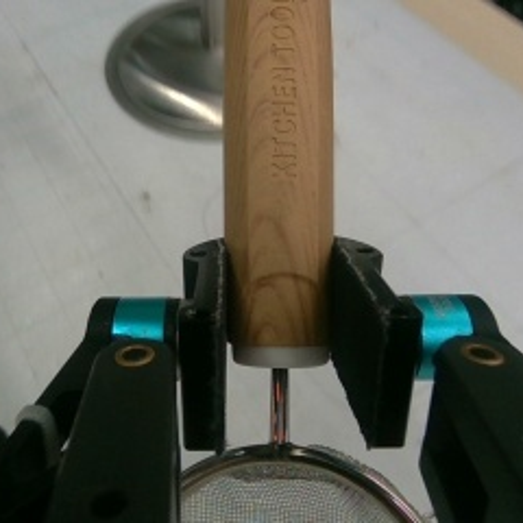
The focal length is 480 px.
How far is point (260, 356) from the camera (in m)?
0.097
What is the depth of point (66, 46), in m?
0.328
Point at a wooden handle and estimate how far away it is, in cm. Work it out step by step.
Pixel: (277, 29)
Edge pixels: (225, 184), (332, 184)
Span in the image = 332 - 225 = 107 px
Physical span ≈ 2.3 cm
Depth = focal length × physical span / span in the image = 480 × 2.3 / 107 = 10.3 cm
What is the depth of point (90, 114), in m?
0.296
